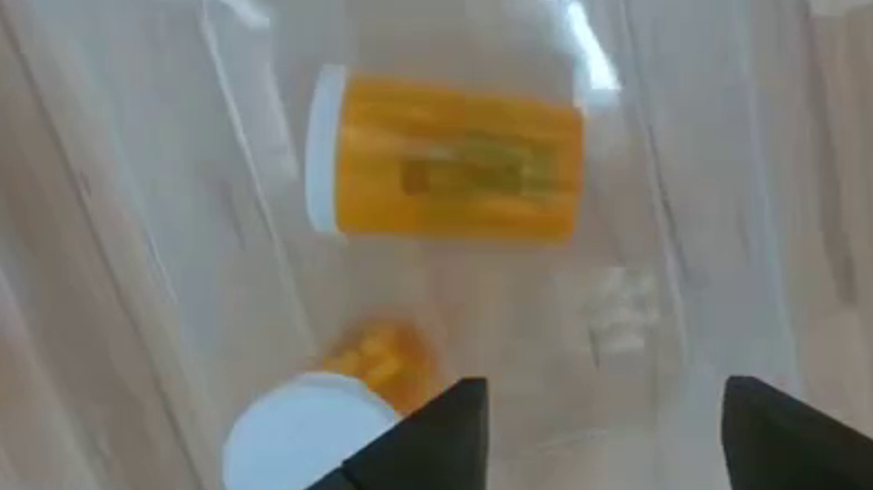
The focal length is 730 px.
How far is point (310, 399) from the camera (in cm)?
16.4
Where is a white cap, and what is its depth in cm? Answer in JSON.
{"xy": [306, 428], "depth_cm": 16.6}
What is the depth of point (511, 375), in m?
0.24
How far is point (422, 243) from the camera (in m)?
0.23
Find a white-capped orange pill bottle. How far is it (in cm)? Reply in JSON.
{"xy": [435, 161], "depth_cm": 18.2}
